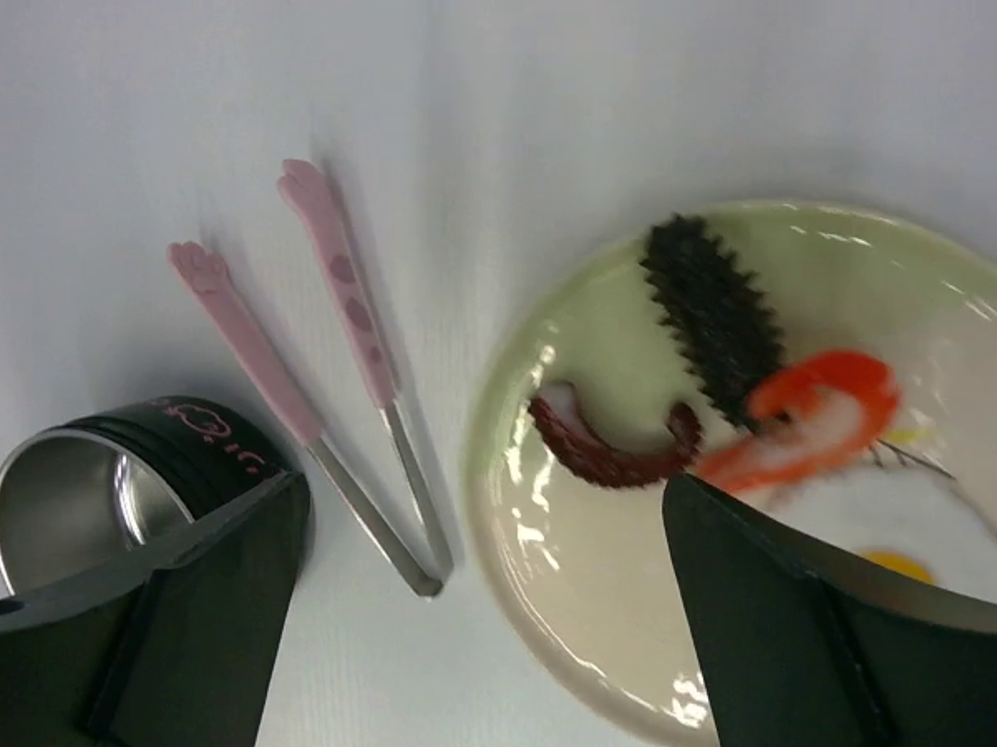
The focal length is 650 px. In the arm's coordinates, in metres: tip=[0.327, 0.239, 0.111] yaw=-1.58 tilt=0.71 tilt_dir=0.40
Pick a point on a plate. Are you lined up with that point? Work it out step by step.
Plate: at (571, 551)
Where the gripper would land if lowered vertically: (573, 399)
Error right in the image ≈ 0.000 m
Error up in the image ≈ -0.063 m
Image right, in the arm's axes = (cos(yaw), sin(yaw)) = (cos(-1.58), sin(-1.58)) = (-0.009, -1.000)
Image up, in the arm's axes = (-sin(yaw), cos(yaw)) = (1.000, -0.009)
Move = error right · image right + error up · image up = 0.000 · (-0.009, -1.000) + (-0.063) · (1.000, -0.009) = (-0.063, 0.001) m
Target = tip + move = (0.327, 0.239) + (-0.063, 0.001) = (0.264, 0.240) m
Distance to move = √((-0.063)² + 0.001²) = 0.063 m
Lined up (within 0.02 m)? 0.063 ≥ 0.02, so no
